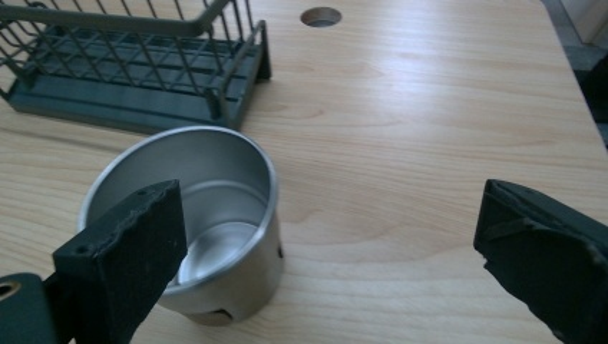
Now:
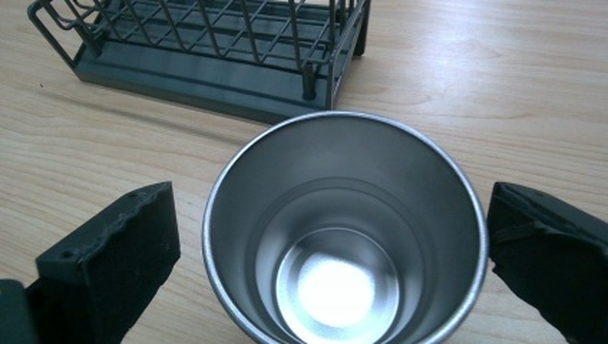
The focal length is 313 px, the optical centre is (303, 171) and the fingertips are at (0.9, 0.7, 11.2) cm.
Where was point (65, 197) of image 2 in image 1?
out of view
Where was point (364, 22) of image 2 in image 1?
[265, 52]
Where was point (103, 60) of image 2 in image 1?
[36, 92]
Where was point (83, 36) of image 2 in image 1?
[15, 72]
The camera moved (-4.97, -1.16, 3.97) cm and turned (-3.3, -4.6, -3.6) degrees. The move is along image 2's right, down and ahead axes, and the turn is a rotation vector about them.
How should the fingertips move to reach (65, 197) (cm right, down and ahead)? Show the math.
In image 1: out of view, so can't triangulate
Depth ≈ 20.4 cm
Right of the camera ≈ -15.7 cm
Down from the camera ≈ 1.7 cm
From the fingertips = (right, down, depth) - fingertips = (-15.7, 1.7, 20.4) - (0.9, 0.7, 11.2) = (-16.6, 1.0, 9.2) cm
Between the fingers? no
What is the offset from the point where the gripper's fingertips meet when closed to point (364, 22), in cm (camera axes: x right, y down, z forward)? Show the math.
In image 1: (265, 52)
Lens distortion: small
Without the rotation = (265, 52) rotated by (3.3, 4.6, 3.6) degrees = (298, 30)
Shift in x = 298 - 364 = -66 px
Pixels from centre = 298 - 303 = -5 px
Depth = (focal length × move right - pixels from centre × move ahead) / shift = (313 × (-4.97) - (-5) × 3.97) / (-66) = (-1555.61 - (-19.85)) / (-66) = -1535.76 / (-66) = 23.3 cm
Right of the camera = (x - centre x) × depth / focal length = (364 - 303) × 23.3 / 313 = 4.5 cm
Down from the camera = (y - centre y) × depth / focal length = (22 - 171) × 23.3 / 313 = -11.1 cm
From the fingertips = (right, down, depth) - fingertips = (4.5, -11.1, 23.3) - (0.9, 0.7, 11.2) = (3.6, -11.8, 12.1) cm
Between the fingers? no
